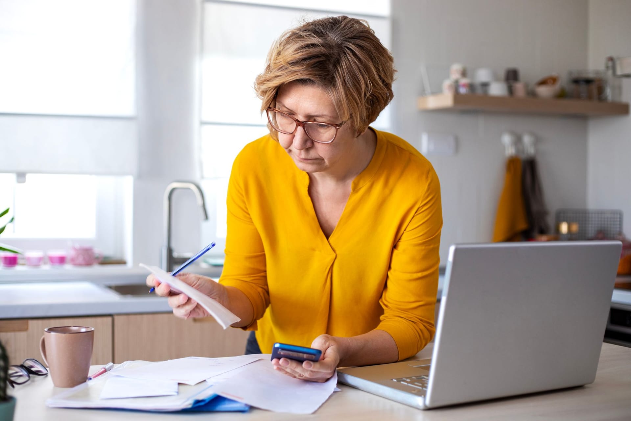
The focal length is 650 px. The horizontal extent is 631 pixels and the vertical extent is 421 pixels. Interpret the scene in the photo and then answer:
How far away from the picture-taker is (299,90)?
51.7 inches

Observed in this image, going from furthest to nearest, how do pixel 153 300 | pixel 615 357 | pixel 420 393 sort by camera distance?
pixel 153 300 → pixel 615 357 → pixel 420 393

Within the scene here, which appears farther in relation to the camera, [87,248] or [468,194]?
[468,194]

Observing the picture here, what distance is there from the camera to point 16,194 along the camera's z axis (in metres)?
2.80

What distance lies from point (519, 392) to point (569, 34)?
3.03 metres

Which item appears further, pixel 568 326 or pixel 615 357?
pixel 615 357

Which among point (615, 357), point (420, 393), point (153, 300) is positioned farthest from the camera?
point (153, 300)

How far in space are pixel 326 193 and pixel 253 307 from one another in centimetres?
32

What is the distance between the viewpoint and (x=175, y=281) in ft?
3.53

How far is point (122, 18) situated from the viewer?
271 cm

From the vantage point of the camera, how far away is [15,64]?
2557mm

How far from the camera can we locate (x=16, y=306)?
197cm

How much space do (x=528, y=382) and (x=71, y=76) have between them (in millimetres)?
2240

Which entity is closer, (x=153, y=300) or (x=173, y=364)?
(x=173, y=364)

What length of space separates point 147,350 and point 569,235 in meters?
2.30

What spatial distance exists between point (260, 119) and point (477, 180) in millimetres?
1186

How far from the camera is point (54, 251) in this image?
2758mm

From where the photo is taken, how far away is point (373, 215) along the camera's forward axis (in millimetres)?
1497

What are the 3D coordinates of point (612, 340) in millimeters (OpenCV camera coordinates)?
(1157, 508, 2523)

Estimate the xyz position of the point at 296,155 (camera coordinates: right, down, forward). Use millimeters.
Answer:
(-40, -116, 1356)

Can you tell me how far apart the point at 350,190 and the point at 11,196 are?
1.85m

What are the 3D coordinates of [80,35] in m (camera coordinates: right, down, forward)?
(-0.96, -0.72, 2.65)

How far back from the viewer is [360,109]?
1338 millimetres
